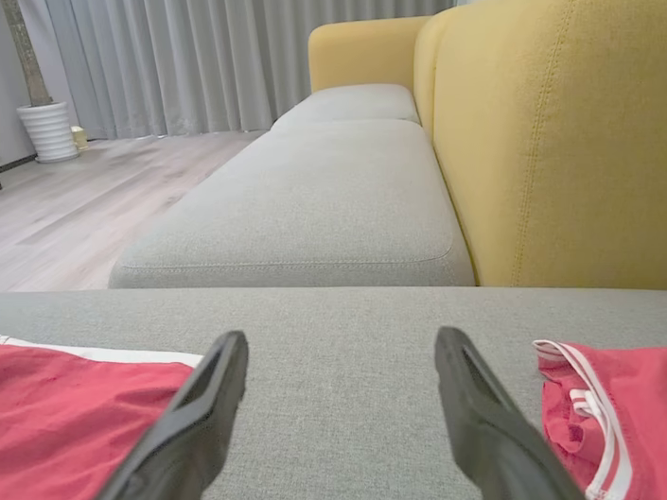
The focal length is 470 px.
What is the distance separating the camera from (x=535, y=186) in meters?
0.553

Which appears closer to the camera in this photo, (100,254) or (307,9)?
(100,254)

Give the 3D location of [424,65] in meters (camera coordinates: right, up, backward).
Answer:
(0.335, 0.674, -1.808)

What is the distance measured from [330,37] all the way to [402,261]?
2.495 meters

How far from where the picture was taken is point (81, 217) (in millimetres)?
2100

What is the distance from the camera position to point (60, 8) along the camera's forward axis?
12.285 feet

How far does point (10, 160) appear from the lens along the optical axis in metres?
3.212

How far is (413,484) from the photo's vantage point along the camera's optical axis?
9.98 inches

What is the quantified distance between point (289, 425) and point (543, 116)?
0.432 meters

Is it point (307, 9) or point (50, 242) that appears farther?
point (307, 9)

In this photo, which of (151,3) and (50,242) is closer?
(50,242)

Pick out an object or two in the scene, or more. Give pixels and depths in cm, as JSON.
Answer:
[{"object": "garment", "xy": [3, 443], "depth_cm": 25.0}]

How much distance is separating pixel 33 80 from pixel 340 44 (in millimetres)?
2094

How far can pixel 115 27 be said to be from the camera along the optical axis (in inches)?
148.29

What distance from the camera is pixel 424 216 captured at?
761 mm

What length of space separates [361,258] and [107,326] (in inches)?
13.46

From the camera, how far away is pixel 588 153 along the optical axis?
51.7 centimetres

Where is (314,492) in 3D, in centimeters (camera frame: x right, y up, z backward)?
(-1.1, -14.0, -25.3)
